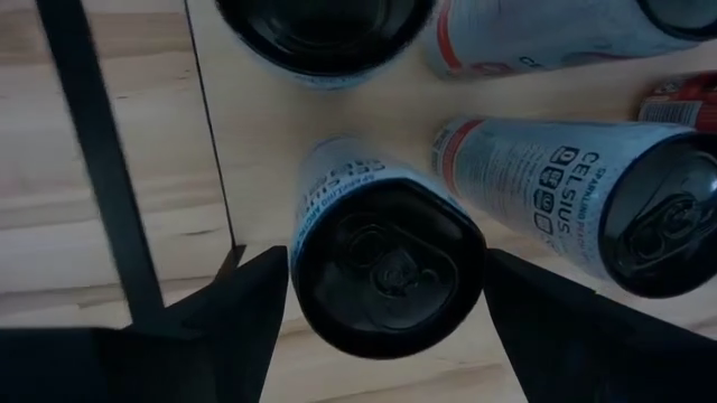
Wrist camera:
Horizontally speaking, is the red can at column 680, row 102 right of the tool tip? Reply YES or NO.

YES.

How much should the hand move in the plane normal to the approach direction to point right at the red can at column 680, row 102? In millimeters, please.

Right by 205 mm, up by 38 mm.

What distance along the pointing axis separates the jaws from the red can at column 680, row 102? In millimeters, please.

Roughly 156 mm.

